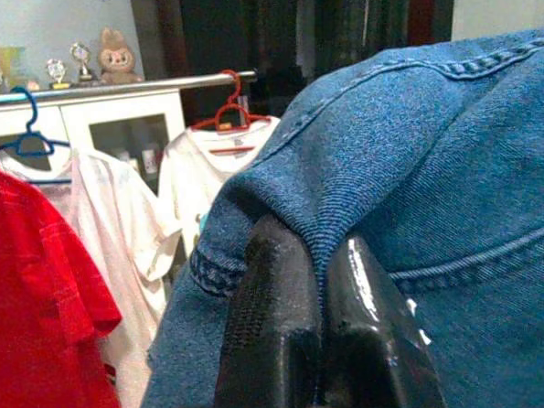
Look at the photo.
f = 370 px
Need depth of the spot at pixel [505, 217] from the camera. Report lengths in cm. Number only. 10.3
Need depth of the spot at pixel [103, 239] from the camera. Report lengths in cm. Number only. 63.8
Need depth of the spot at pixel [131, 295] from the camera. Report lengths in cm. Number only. 66.0
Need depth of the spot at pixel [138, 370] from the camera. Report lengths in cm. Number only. 70.8
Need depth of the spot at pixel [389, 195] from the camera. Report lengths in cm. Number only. 9.8
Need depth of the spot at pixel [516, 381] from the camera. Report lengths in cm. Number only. 10.5
